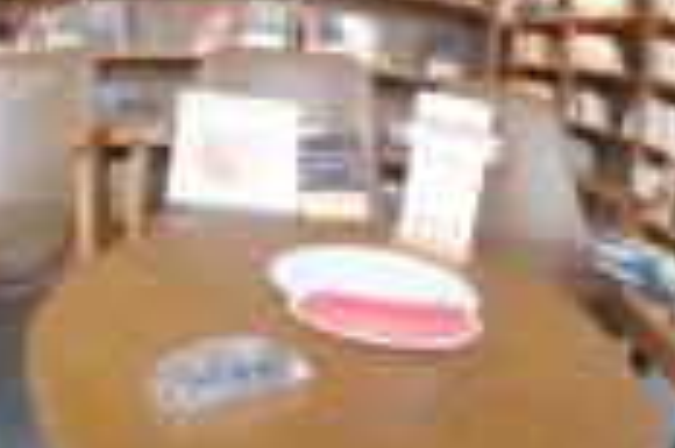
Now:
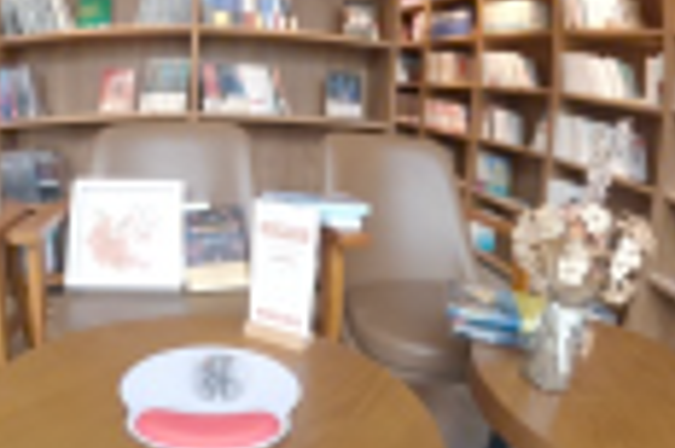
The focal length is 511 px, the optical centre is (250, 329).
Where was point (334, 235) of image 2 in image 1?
hidden
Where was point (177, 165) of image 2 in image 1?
[292, 89]
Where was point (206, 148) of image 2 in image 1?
[323, 74]
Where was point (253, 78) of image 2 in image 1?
[354, 27]
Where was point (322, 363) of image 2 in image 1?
[489, 275]
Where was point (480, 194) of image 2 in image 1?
hidden
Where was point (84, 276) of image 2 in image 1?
[189, 191]
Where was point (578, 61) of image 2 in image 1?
[667, 48]
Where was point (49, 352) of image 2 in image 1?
[168, 239]
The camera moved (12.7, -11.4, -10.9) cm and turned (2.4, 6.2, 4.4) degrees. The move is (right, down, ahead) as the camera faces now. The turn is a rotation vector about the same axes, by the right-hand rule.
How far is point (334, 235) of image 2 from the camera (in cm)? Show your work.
Same point in image 1: hidden, so can't triangulate
Depth by eye ≈ 106.8 cm
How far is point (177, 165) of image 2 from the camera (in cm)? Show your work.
Same point in image 1: (292, 89)
Lens distortion: too large to triangulate
Depth by eye ≈ 132.6 cm
